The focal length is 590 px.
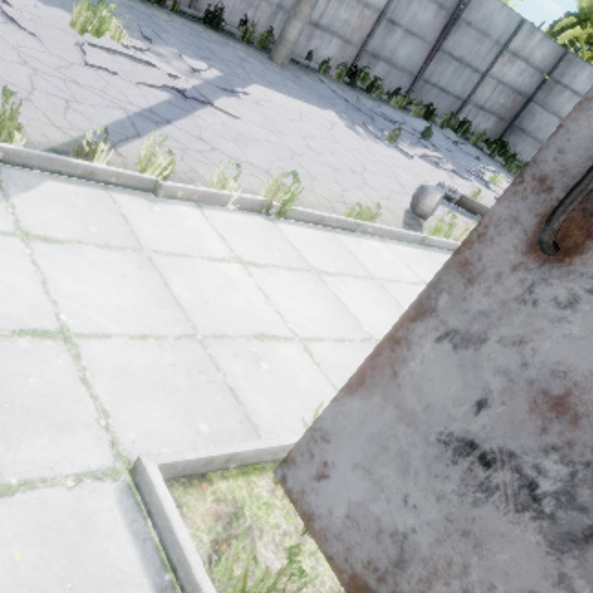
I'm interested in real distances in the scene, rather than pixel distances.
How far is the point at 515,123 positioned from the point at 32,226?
23966 millimetres

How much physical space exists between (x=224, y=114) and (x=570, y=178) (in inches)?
331

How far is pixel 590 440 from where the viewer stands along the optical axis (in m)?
1.07

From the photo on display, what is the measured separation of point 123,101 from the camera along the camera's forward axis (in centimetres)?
717

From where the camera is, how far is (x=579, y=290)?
111cm

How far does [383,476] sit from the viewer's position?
4.40ft

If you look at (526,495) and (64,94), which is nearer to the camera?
(526,495)

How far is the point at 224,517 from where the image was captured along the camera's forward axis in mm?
2908

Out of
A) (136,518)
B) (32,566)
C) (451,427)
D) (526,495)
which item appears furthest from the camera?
(136,518)

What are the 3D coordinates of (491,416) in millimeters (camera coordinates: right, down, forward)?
(368, 239, 1189)

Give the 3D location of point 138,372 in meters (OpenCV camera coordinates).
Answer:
(-0.97, 0.47, 3.43)

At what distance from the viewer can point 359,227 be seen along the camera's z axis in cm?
772

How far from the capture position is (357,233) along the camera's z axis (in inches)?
306

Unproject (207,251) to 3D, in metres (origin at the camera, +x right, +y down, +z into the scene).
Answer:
(-0.81, -0.38, 5.18)

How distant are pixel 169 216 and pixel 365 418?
428 cm

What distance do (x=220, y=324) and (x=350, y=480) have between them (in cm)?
304

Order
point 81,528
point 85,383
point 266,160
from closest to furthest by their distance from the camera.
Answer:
point 81,528 < point 85,383 < point 266,160

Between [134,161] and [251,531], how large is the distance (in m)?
4.18

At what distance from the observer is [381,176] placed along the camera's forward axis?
11.0 meters

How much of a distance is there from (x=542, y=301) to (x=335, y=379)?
352 cm

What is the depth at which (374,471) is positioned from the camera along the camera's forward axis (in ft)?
4.46

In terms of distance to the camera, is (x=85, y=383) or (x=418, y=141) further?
(x=418, y=141)

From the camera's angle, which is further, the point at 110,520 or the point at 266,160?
the point at 266,160
